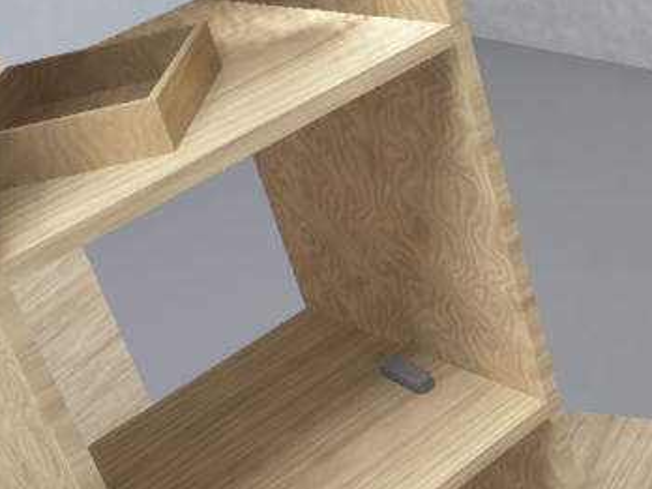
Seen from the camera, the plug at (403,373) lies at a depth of 764 mm.
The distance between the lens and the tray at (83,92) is 673 mm.
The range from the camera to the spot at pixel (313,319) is 882 mm.
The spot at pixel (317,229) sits 830 mm from the camera.
